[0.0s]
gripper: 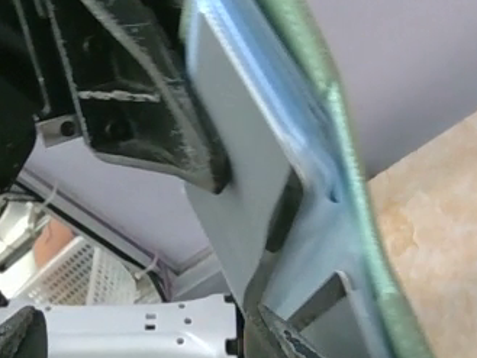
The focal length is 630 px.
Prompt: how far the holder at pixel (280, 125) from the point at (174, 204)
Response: ~0.679 m

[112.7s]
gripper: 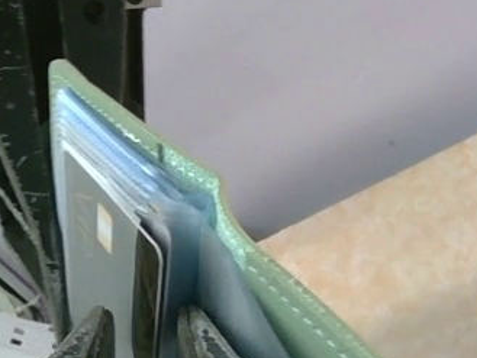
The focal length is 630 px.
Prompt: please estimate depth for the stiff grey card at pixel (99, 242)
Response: ~0.153 m

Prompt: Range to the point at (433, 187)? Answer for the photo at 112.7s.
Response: ~0.638 m

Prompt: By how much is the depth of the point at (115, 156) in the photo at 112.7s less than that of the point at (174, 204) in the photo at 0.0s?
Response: 0.665 m

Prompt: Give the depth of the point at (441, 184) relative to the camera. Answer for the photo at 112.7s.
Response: ~0.636 m

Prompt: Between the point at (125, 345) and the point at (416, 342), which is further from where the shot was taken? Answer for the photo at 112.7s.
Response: The point at (416, 342)

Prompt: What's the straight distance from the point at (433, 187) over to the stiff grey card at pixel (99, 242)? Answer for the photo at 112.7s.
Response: ~0.534 m

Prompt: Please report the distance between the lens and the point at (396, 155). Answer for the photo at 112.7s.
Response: ~0.737 m

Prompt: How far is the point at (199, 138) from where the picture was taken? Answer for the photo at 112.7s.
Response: ~0.719 m

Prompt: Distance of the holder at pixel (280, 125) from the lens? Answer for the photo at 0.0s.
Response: ~0.134 m

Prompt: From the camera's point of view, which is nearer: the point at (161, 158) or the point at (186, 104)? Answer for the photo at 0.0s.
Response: The point at (186, 104)

